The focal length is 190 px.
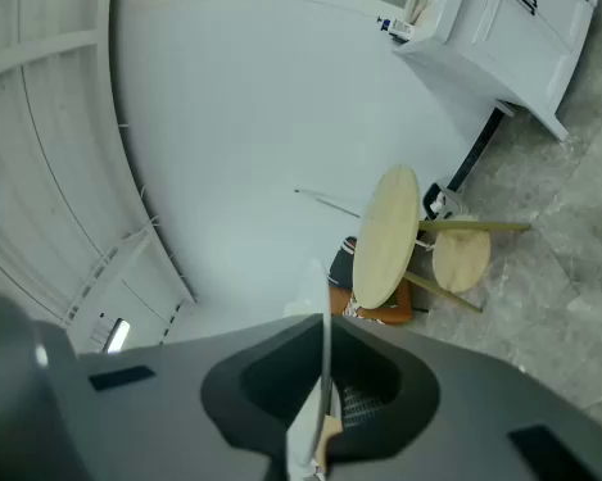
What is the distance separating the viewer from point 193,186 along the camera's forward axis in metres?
1.529

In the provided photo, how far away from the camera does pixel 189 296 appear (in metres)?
3.101

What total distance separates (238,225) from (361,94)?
143.1cm

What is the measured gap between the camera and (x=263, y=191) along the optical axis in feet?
4.697

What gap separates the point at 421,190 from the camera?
1.150m

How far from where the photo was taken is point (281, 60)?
0.774 meters

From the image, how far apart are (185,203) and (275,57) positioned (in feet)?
4.717

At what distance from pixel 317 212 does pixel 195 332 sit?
3.074 metres

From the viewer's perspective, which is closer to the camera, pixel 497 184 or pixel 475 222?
pixel 475 222

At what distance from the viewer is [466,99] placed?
66.4 centimetres

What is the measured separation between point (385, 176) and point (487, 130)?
2.740 ft

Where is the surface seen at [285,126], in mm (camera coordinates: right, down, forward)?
(-107, -670, 1042)

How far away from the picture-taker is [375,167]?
111.0 cm

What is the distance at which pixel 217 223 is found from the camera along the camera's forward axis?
1.807m

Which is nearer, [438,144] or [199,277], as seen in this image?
[438,144]

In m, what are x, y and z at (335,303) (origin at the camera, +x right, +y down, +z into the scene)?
(0.355, 0.673, 2.007)

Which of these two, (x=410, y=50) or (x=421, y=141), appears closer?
(x=410, y=50)

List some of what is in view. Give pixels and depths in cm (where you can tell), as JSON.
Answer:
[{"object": "table", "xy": [384, 237], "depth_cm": 65.0}, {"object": "plate", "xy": [324, 329]}]
